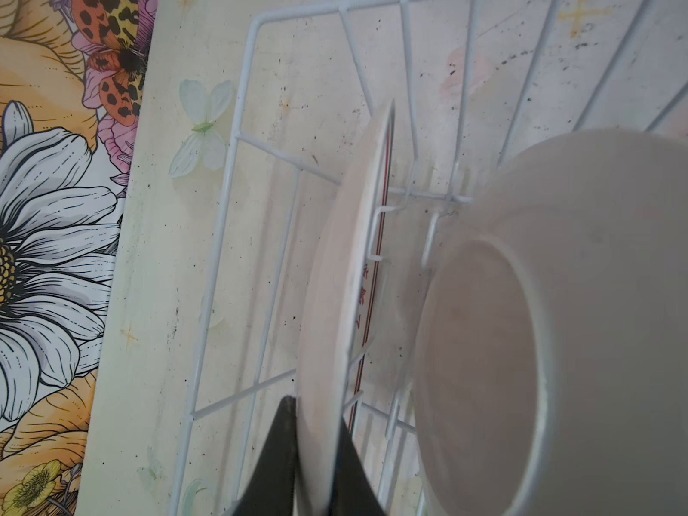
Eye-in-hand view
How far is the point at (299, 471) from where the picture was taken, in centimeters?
7.1 cm
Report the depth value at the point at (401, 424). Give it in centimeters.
22.7 cm
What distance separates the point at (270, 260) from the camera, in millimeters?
266 mm
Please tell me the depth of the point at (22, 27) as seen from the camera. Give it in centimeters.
23.6 cm
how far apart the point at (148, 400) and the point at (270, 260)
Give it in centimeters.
22.8 cm
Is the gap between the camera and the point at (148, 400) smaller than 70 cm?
yes
